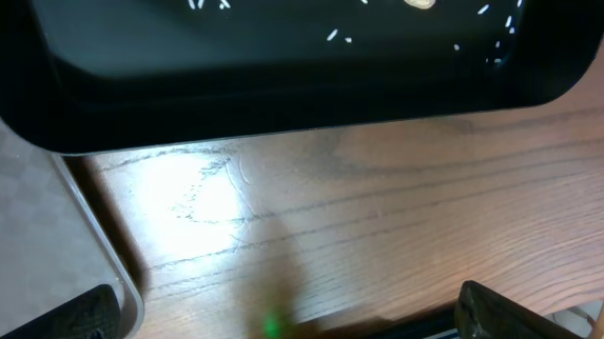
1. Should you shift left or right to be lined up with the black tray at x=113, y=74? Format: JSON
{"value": "left"}
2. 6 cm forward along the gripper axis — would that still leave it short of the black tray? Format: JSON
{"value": true}
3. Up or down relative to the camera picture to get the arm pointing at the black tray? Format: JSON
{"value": "up"}
